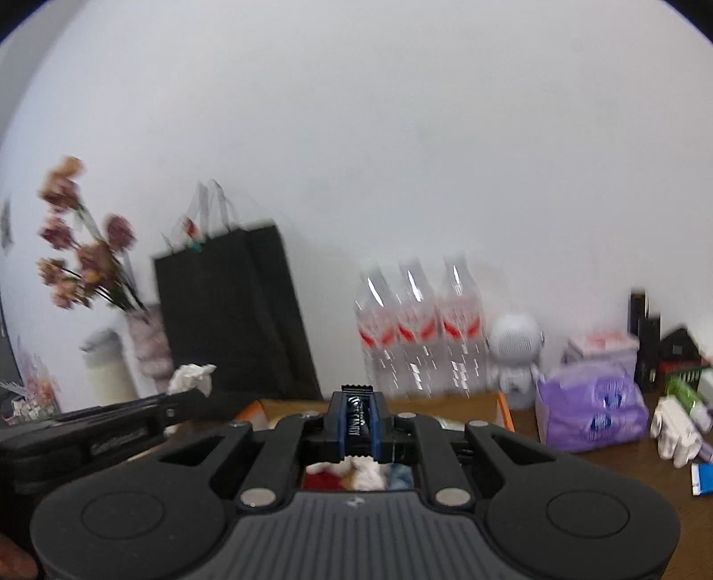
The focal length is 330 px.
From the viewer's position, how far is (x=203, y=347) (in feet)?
1.740

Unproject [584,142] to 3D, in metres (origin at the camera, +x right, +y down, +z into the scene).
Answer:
(0.342, -0.270, 0.358)

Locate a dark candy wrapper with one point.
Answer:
(356, 420)

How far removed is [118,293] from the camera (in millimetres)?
564

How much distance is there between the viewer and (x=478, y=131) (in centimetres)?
40.9

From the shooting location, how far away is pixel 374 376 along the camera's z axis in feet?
1.714

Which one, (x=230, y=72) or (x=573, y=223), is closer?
(x=573, y=223)

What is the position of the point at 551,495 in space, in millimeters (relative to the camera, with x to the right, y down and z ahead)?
(38, 34, 50)

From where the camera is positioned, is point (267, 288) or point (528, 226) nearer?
point (528, 226)

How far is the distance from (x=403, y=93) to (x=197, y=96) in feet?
1.421

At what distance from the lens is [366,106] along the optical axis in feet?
1.456

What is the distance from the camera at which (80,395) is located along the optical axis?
3.424ft

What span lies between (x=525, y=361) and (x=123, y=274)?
0.746 meters

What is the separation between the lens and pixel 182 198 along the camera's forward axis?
59.4cm

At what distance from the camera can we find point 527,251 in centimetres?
43.9

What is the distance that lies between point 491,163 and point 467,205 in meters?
0.075

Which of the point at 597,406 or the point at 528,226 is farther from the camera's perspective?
the point at 528,226
